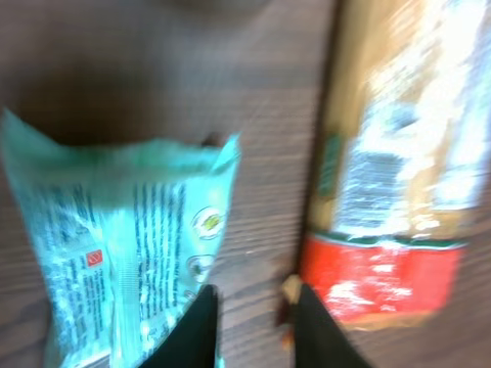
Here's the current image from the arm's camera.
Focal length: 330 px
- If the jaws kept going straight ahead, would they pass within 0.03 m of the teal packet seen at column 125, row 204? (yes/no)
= No.
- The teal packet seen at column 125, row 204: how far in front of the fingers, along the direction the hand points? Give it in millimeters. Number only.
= 26
